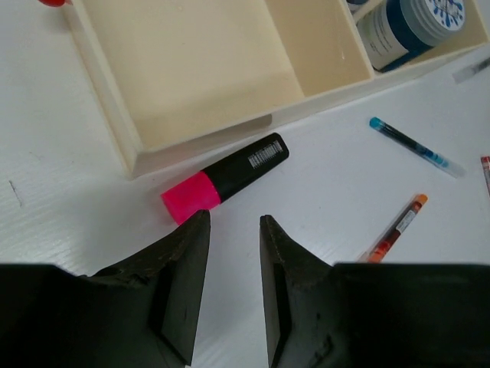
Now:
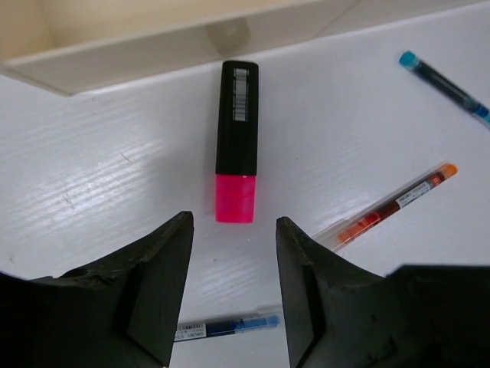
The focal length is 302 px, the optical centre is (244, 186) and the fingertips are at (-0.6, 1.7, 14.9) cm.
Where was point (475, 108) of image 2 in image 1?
[424, 151]
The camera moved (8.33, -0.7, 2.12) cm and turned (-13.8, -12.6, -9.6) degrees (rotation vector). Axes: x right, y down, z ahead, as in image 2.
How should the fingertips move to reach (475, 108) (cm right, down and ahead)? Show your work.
Match in image 1: (424, 151)
Lens distortion: small
With the camera's turn undone = (424, 151) rotated by (13.8, 12.6, 9.6) degrees = (555, 105)
Shift in x = 555 - 475 = 80 px
Pixels from centre = 555 - 244 = 311 px
Depth = (focal length * move right - pixels from centre * move ahead) / shift = (302 * 8.33 - 311 * 2.12) / 80 = (2515.66 - 659.32) / 80 = 1856.34 / 80 = 23.2 cm
Right of the camera: about 18.0 cm
Down from the camera: about -6.1 cm
From the fingertips = (right, down, depth) - fingertips = (18.0, -6.1, 23.2) - (-0.6, 1.7, 14.9) = (18.6, -7.8, 8.3) cm
Would the fingertips close on that exact spot? no
